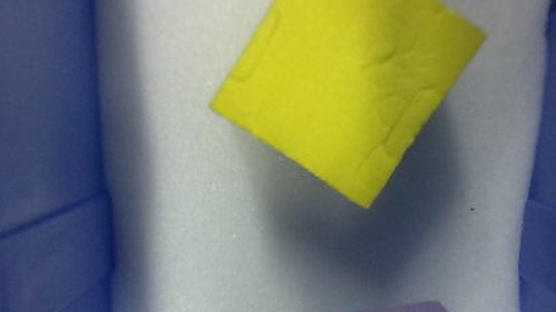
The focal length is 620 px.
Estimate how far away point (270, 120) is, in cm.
18.1
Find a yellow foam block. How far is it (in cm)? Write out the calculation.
Pixel: (354, 54)
Edges: (269, 12), (426, 120)
Apparent span = √((426 − 269)² + (120 − 12)²) = 191 px
Actual span ≈ 5.4 cm
Depth = focal length × actual span / apparent span = 620 × 5.4 / 191 = 17.5 cm
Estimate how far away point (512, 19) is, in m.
0.238
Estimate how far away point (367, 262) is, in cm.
25.6
